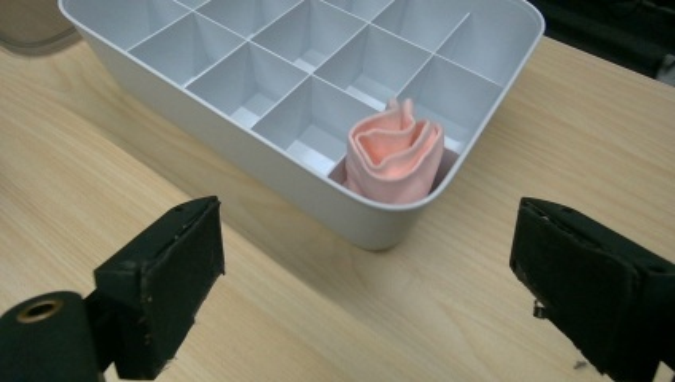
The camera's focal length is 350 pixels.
the pink cloth at 394,159 depth value (centimetres) ... 18.7
point 226,366-point 546,265 closer to camera ... point 546,265
nearer item, the box at 263,171 vs point 666,113 ... box at 263,171
measured depth of point 265,56 (centimetres) ... 26.9
deeper of point 542,261 and point 500,69 ... point 500,69
depth at point 443,112 (centimetres) ... 30.5
measured distance point 443,112 to the box at 263,171 (centimetres) ... 17.0
